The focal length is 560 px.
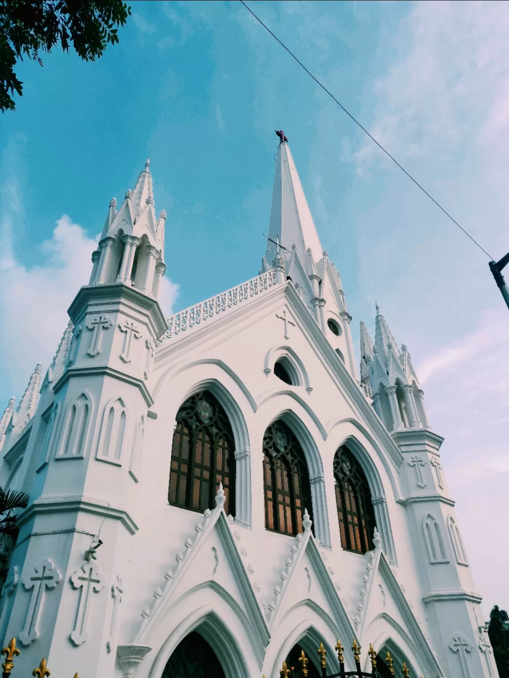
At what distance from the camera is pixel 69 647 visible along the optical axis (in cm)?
839

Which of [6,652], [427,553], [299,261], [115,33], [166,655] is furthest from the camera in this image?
[299,261]

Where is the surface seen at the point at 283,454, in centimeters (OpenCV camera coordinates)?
(81, 317, 1531)

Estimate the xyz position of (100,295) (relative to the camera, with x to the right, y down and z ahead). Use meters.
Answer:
(-3.44, -0.97, 12.52)

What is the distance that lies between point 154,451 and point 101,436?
1933 mm

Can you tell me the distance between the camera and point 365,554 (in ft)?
49.3

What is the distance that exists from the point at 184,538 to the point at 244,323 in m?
6.68

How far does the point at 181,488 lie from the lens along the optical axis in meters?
12.5

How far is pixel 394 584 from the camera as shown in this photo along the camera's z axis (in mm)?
14672

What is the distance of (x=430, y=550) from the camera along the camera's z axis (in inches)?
634

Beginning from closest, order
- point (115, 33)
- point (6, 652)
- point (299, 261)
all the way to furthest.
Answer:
1. point (6, 652)
2. point (115, 33)
3. point (299, 261)

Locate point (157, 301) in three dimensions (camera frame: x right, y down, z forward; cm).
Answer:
(-224, -86, 1282)

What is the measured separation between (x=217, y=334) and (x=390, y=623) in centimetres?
865

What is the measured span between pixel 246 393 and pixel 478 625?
8.86 metres

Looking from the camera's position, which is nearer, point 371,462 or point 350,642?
point 350,642

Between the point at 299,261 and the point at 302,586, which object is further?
the point at 299,261

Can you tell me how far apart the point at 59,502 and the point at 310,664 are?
7.24 m

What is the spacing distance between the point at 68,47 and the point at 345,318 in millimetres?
17007

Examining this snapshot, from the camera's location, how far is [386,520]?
640 inches

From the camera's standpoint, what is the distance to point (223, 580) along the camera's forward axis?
11523mm

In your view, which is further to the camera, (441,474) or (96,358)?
(441,474)

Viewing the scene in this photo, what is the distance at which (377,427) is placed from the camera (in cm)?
1792

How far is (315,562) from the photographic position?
13.4 metres
